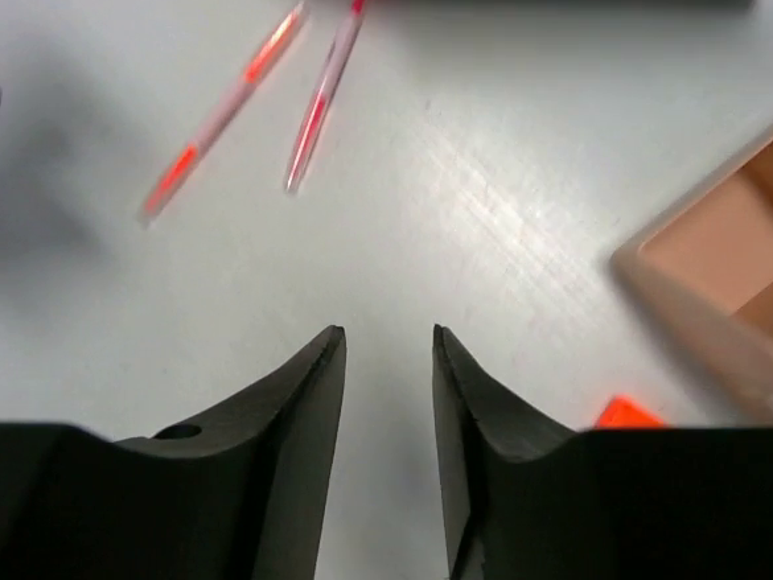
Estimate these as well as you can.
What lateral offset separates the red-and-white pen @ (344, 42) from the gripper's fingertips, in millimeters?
I'd say 31 mm left.
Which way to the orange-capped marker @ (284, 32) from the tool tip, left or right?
That's left.
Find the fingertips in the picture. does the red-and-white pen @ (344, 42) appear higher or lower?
The red-and-white pen @ (344, 42) is higher in the picture.
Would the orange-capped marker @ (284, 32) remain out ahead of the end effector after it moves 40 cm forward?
Nope
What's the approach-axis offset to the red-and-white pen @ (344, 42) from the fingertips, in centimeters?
Approximately 20.0 cm.
